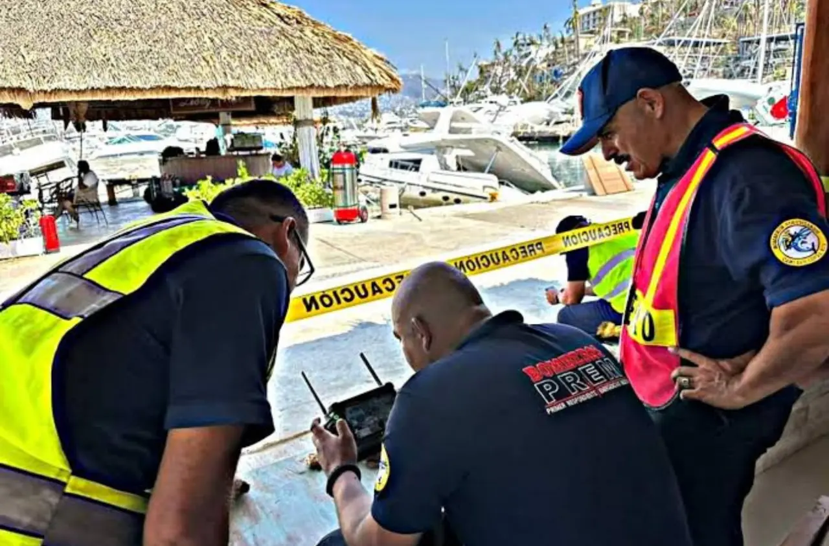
- the navy blue cap at <616, 89> len: 28 centimeters
- the navy blue cap at <616, 89> z distance from camera: 195 centimeters
